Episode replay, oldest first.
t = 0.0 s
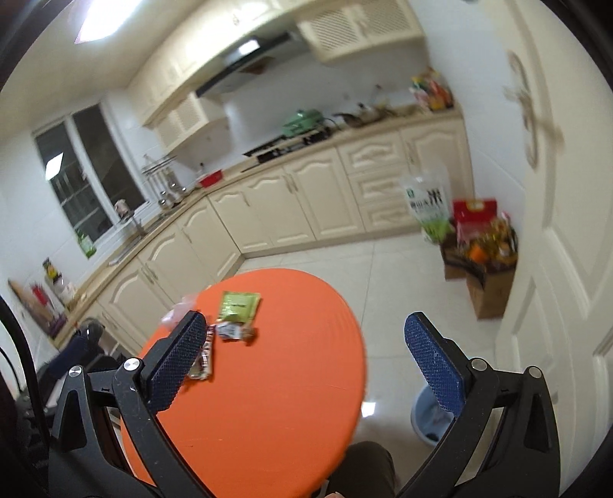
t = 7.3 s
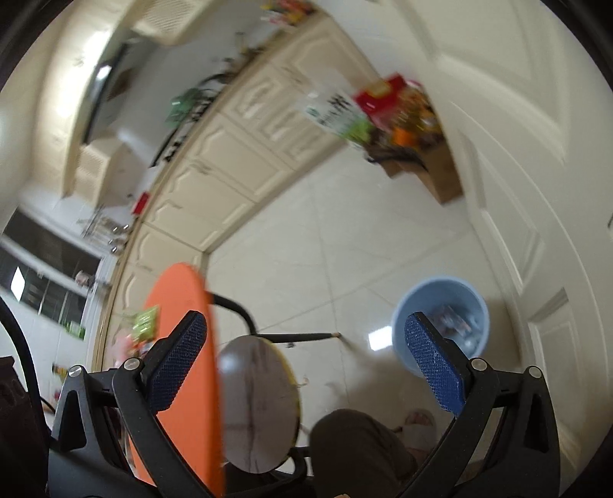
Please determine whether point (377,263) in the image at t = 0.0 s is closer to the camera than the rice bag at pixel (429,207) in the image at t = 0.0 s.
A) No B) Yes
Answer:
A
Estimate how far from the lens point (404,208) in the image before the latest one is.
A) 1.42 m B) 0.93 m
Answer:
A
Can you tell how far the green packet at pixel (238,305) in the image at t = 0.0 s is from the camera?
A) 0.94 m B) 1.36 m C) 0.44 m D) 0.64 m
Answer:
C
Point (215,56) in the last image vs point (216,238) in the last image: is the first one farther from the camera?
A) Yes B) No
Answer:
B
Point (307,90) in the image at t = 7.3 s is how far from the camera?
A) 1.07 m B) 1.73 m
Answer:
A
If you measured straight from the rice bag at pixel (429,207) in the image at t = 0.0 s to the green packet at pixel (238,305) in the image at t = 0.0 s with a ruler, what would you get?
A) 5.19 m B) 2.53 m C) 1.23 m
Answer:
C
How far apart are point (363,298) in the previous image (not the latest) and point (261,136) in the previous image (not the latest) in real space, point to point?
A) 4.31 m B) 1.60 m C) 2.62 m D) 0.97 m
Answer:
B
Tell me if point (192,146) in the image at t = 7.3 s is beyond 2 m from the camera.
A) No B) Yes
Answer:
A
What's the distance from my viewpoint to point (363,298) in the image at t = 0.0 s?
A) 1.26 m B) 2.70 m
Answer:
A
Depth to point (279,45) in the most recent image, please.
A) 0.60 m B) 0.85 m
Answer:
B
